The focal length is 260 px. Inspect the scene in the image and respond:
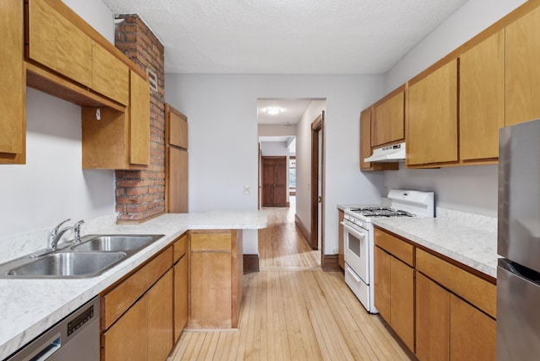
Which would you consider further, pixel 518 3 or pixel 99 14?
pixel 99 14

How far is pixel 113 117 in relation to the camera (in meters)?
1.88

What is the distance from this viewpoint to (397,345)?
2.03 m

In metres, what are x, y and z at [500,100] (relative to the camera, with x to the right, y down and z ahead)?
(1.27, -0.44, 1.45)

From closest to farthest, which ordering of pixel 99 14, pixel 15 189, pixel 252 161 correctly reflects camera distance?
pixel 15 189, pixel 99 14, pixel 252 161

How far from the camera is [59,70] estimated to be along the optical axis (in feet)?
4.13

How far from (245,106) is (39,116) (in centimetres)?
231

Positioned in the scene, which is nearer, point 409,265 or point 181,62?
point 409,265

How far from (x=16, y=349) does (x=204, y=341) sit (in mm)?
1604

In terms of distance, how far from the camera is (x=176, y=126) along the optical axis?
3.01 meters

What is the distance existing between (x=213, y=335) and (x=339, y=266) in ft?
6.33

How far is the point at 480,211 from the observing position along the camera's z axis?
1958 millimetres

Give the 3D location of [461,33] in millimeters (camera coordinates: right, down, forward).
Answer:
(1613, -1241, 2207)

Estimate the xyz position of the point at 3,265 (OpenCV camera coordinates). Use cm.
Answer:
(-128, 41, 124)

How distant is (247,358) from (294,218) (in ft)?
20.2

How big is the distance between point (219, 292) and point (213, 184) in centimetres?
164

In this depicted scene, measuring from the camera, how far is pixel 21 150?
1.05m

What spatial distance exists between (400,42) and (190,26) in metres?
2.15

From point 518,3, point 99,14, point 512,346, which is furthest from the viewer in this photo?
point 99,14

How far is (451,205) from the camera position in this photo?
2.27 m

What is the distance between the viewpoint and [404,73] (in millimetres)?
3080

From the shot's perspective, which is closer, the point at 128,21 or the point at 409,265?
the point at 409,265

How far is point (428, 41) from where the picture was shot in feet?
8.66
